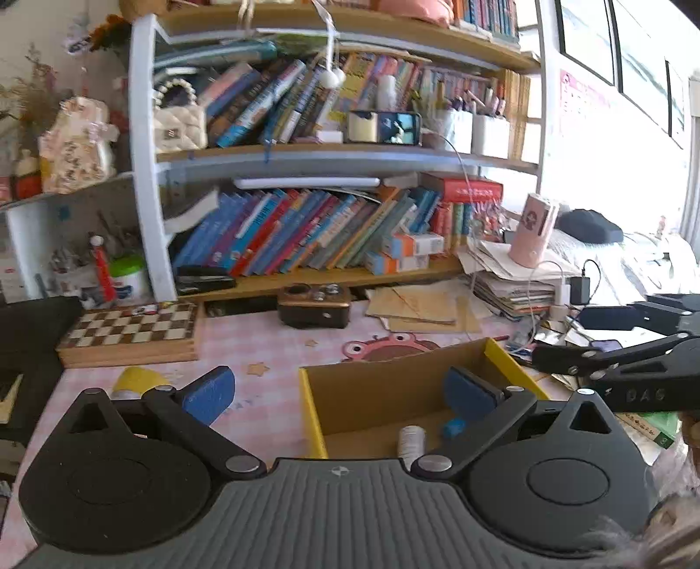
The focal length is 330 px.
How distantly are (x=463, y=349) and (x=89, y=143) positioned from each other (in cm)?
69.3

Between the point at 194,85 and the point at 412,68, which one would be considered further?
the point at 412,68

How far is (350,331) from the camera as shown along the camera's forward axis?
2.003 ft

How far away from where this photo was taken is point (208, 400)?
106 mm

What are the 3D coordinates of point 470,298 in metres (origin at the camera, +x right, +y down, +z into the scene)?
(0.305, 0.016, 0.710)

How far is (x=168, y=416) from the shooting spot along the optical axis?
0.074 metres

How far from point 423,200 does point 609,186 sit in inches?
52.82

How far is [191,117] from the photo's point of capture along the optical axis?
489mm

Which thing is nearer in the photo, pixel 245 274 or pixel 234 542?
pixel 234 542

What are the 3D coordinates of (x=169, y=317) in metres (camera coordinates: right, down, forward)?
(-0.311, 0.048, 0.545)

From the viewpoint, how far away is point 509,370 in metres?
0.338

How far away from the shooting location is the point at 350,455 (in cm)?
35.6

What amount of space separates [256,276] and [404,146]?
430mm

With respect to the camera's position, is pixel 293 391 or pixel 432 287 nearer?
pixel 293 391

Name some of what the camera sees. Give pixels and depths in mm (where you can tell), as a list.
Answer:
- open cardboard box (376,384): 361 mm
- white ribbed cylinder (411,440): 340 mm
- small blue block (454,426)
- pink checked desk (262,342): 570 mm

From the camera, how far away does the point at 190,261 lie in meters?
0.670

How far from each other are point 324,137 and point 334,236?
23.2cm

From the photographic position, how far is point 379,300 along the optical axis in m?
0.704
